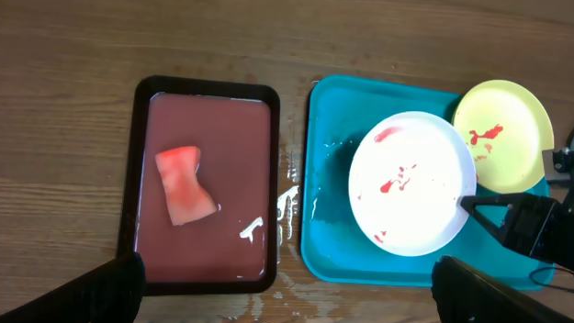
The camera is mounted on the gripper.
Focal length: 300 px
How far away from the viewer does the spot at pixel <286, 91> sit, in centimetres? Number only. 45.8
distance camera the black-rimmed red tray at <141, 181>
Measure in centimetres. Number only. 39.2
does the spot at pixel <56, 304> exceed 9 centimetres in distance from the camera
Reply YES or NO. NO.
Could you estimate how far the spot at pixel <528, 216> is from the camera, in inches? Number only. 12.5
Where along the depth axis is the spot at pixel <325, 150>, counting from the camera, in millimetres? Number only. 448
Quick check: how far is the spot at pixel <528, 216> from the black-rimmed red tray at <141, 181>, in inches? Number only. 18.1
